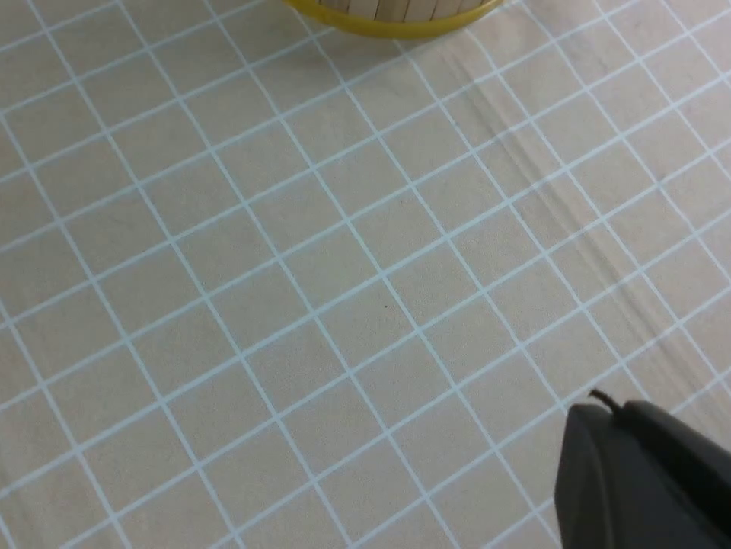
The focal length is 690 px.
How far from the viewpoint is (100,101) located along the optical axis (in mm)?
417

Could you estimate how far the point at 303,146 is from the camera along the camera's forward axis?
1.421 ft

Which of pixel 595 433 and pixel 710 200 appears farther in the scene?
pixel 710 200

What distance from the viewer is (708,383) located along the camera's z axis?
43.0cm

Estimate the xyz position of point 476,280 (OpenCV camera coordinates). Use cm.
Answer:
(6.8, 0.4, 42.5)

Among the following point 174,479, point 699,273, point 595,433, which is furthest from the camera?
point 699,273

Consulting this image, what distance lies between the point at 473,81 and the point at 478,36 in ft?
0.120

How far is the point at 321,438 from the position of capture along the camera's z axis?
378 millimetres

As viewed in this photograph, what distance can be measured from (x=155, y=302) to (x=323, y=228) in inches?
4.24

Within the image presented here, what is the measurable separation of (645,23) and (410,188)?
0.232 meters

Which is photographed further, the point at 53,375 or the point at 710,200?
the point at 710,200

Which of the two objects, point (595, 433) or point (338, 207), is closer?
point (595, 433)

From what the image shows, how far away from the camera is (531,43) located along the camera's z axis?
1.605 feet

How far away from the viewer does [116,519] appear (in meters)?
0.347

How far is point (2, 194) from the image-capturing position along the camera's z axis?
15.35 inches

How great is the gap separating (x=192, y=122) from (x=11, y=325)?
15.9cm

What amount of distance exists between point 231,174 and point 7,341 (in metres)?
0.156

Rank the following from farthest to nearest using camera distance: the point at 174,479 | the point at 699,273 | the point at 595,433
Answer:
1. the point at 699,273
2. the point at 174,479
3. the point at 595,433

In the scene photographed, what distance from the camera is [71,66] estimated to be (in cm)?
42.1

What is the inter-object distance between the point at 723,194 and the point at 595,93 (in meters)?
0.109

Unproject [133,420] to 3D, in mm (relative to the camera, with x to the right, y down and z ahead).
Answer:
(-124, 78, 364)

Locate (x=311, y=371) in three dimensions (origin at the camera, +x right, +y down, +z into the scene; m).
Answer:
(-0.031, 0.055, 0.389)

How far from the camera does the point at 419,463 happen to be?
0.383m
